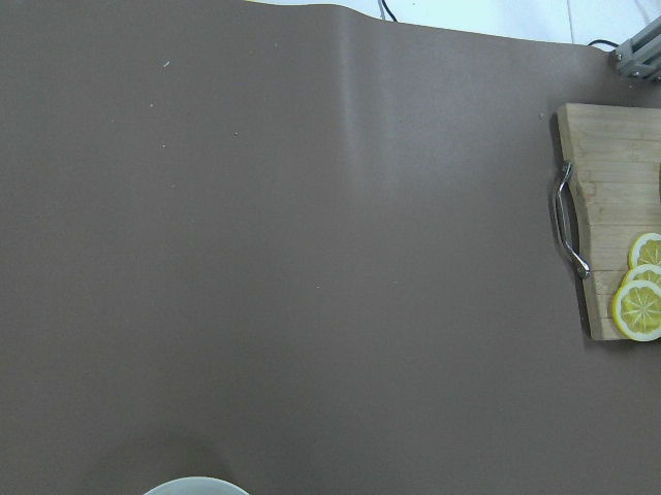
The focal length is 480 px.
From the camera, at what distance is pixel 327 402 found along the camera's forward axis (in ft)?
1.306

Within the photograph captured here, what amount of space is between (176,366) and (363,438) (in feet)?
0.536

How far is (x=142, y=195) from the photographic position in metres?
0.400

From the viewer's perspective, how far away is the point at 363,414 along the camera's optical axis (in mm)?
402

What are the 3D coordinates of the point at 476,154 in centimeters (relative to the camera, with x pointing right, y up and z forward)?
(14.3, 9.5, 47.2)

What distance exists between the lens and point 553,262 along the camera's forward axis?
466 millimetres

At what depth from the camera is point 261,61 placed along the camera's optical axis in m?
0.445

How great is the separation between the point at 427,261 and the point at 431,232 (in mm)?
28

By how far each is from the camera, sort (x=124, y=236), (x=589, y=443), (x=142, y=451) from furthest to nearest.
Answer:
(x=589, y=443), (x=124, y=236), (x=142, y=451)

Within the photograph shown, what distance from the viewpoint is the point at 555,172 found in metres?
0.486

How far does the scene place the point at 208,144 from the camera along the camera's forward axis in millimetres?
420

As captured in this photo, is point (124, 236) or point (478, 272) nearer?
point (124, 236)

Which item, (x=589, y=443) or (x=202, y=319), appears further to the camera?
(x=589, y=443)

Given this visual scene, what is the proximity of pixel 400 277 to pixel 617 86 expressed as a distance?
33.6cm

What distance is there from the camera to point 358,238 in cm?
43.1

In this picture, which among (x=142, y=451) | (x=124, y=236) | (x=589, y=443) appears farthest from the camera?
(x=589, y=443)

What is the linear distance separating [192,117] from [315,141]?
110 mm

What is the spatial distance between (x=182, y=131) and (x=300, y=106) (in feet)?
0.355

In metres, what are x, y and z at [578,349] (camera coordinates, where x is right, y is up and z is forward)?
(0.234, -0.093, 0.454)

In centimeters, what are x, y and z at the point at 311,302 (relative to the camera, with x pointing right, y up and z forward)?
(-1.7, -4.5, 41.1)

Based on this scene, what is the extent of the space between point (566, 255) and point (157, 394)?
0.393 m

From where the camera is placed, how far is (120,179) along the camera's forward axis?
1.310 feet
